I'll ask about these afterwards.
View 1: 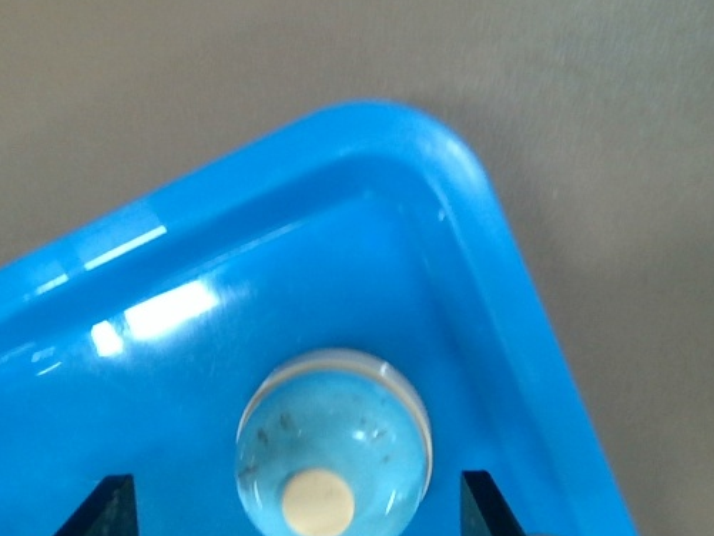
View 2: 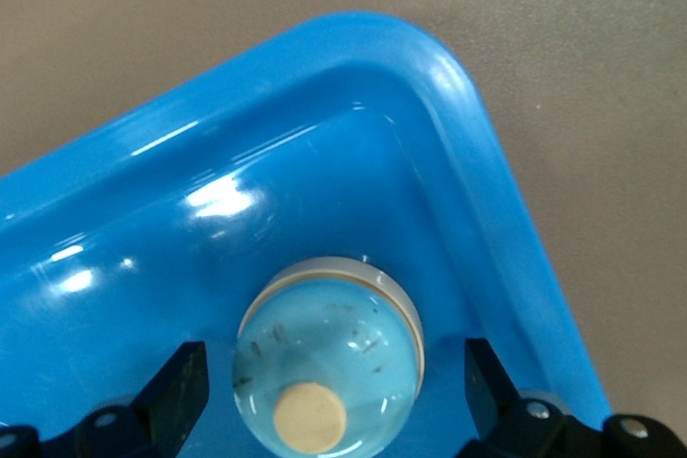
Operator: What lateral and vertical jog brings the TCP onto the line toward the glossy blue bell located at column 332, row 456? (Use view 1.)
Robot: Right: 10mm / up: 12mm.
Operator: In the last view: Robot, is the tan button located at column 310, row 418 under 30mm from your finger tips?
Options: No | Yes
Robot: No
